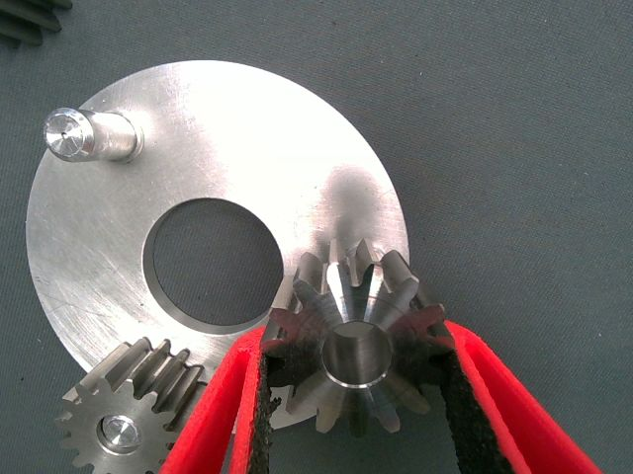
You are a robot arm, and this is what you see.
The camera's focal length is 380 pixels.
Please compute the straight-line distance between the planetary gear at pixel (357, 343) and point (483, 375). Use millimetres. Answer in a sentence.
As the crow flies, the planetary gear at pixel (357, 343) to point (483, 375) is 27 mm.
Estimate the camera's range to the disc at pixel (217, 128). Use millimetres. Answer in a sentence.
The distance between the lens and the disc at pixel (217, 128) is 125 mm.
Give me the range from the camera to the planetary gear at pixel (357, 343). Use millimetres. Answer in a sentence.
From the viewpoint of this photo, the planetary gear at pixel (357, 343) is 87 mm away.
Length of the straight line joining point (400, 375) and the disc at pixel (217, 128)? Use millimetres. Answer in a sentence.
From point (400, 375) to the disc at pixel (217, 128) it is 94 mm.
is point (256, 387) closer than 130 mm to the camera
(Y/N)
Y
Estimate depth: point (466, 211). Use millimetres. Answer in a sentence.
The distance between the lens and point (466, 211) is 133 mm.
